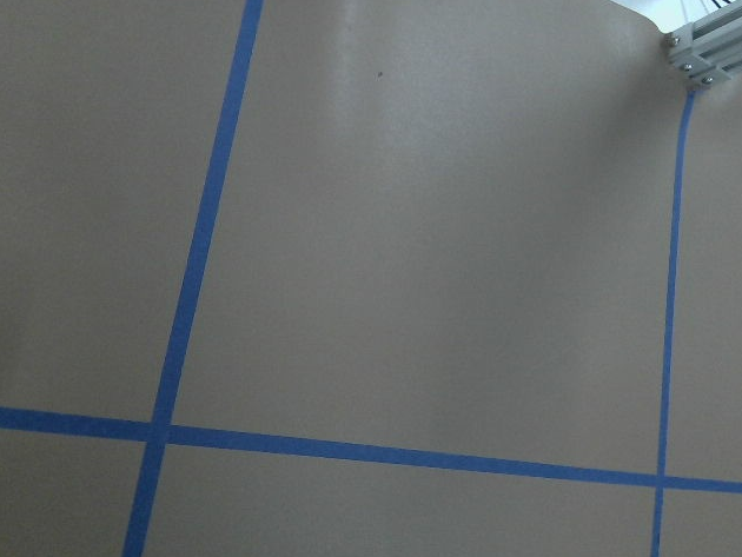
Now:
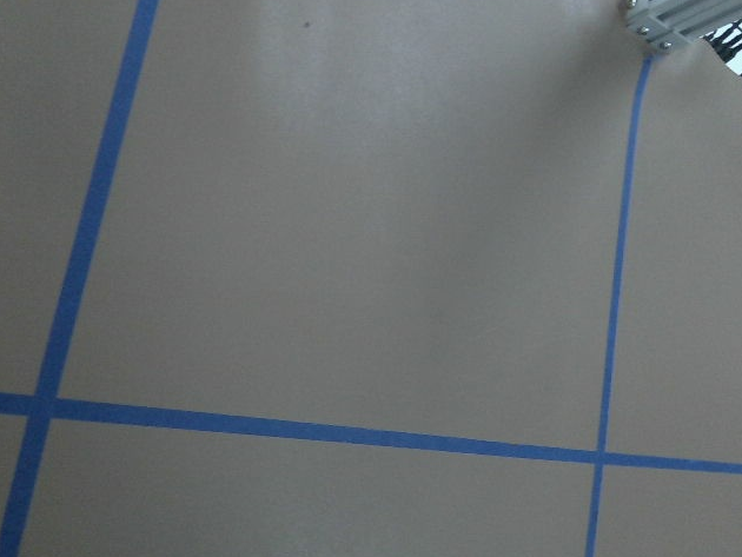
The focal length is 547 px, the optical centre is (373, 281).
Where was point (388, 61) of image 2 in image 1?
[453, 106]
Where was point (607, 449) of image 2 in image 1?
[666, 472]
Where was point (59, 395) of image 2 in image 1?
[172, 422]
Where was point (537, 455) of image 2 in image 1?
[601, 478]
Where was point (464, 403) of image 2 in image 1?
[532, 427]
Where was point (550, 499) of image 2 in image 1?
[615, 522]
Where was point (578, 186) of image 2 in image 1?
[630, 216]
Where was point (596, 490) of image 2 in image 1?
[658, 512]
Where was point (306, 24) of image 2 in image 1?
[381, 74]
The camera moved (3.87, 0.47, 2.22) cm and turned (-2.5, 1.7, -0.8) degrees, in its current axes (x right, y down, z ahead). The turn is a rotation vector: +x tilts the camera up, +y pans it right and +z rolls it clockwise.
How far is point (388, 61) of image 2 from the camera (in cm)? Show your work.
Same point in image 1: (453, 106)
Lens distortion: small
With the camera's turn undone = (453, 106) rotated by (2.5, -1.7, 0.8) degrees = (440, 81)
Disparity in x = 440 - 388 = 52 px
Pixels from centre = 440 - 373 = 67 px
Depth = (focal length * move right - pixels from centre * move ahead) / disparity = (547 * 3.87 - 67 * 2.22) / 52 = (2116.89 - 148.74) / 52 = 1968.15 / 52 = 37.8 cm
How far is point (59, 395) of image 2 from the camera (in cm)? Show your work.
Same point in image 1: (172, 422)
Lens distortion: small
With the camera's turn undone = (172, 422) rotated by (2.5, -1.7, 0.8) degrees = (154, 395)
Disparity in x = 154 - 59 = 95 px
Pixels from centre = 154 - 373 = -219 px
Depth = (focal length * move right - pixels from centre * move ahead) / disparity = (547 * 3.87 - (-219) * 2.22) / 95 = (2116.89 - (-486.18)) / 95 = 2603.07 / 95 = 27.4 cm
